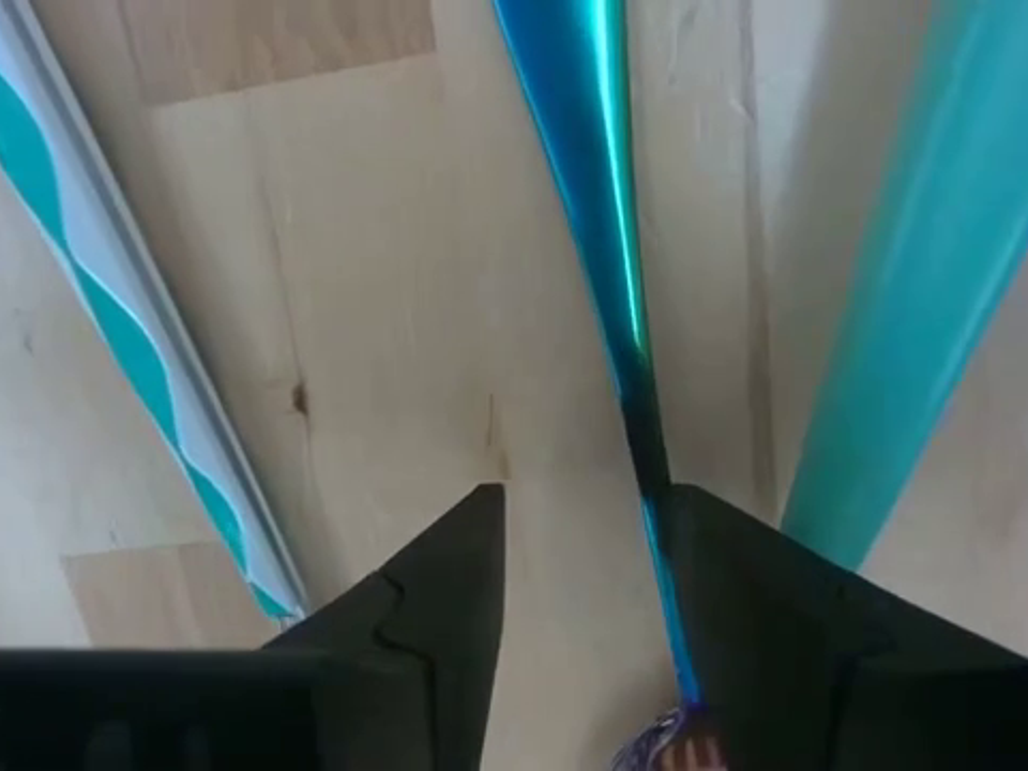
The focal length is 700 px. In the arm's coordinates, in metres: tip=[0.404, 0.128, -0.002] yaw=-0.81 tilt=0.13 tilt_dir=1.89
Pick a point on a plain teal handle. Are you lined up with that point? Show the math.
Plain teal handle: at (949, 236)
Going straight down, the gripper lands at: (590, 484)
Error right in the image ≈ 0.049 m
Error up in the image ≈ 0.043 m
Image right, in the arm's axes = (cos(yaw), sin(yaw)) = (cos(-0.81), sin(-0.81)) = (0.689, -0.724)
Image up, in the arm's axes = (-sin(yaw), cos(yaw)) = (0.724, 0.689)
Move = error right × image right + error up × image up = 0.049 × (0.689, -0.724) + 0.043 × (0.724, 0.689) = (0.065, -0.006) m
Target = tip + move = (0.404, 0.128) + (0.065, -0.006) = (0.469, 0.122) m
Distance to move = √(0.065² + (-0.006)²) = 0.065 m
Lined up (within 0.02 m)? 0.065 ≥ 0.02, so no
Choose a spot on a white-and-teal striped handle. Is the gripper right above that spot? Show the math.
White-and-teal striped handle: at (91, 279)
Going straight down, the gripper lands at: (590, 484)
Error right in the image ≈ -0.077 m
Error up in the image ≈ 0.035 m
Image right, in the arm's axes = (cos(yaw), sin(yaw)) = (cos(-0.81), sin(-0.81)) = (0.689, -0.724)
Image up, in the arm's axes = (-sin(yaw), cos(yaw)) = (0.724, 0.689)
Move = error right × image right + error up × image up = -0.077 × (0.689, -0.724) + 0.035 × (0.724, 0.689) = (-0.028, 0.080) m
Target = tip + move = (0.404, 0.128) + (-0.028, 0.080) = (0.376, 0.208) m
Distance to move = √((-0.028)² + 0.080²) = 0.085 m
Lined up (within 0.02 m)? 0.085 ≥ 0.02, so no
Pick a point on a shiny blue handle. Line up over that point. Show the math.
Shiny blue handle: at (572, 148)
Going straight down, the gripper lands at: (590, 484)
Error right in the image ≈ -0.004 m
Error up in the image ≈ 0.054 m
Image right, in the arm's axes = (cos(yaw), sin(yaw)) = (cos(-0.81), sin(-0.81)) = (0.689, -0.724)
Image up, in the arm's axes = (-sin(yaw), cos(yaw)) = (0.724, 0.689)
Move = error right × image right + error up × image up = -0.004 × (0.689, -0.724) + 0.054 × (0.724, 0.689) = (0.036, 0.040) m
Target = tip + move = (0.404, 0.128) + (0.036, 0.040) = (0.440, 0.168) m
Distance to move = √(0.036² + 0.040²) = 0.054 m
Lined up already (within 0.02 m)? 0.054 ≥ 0.02, so no
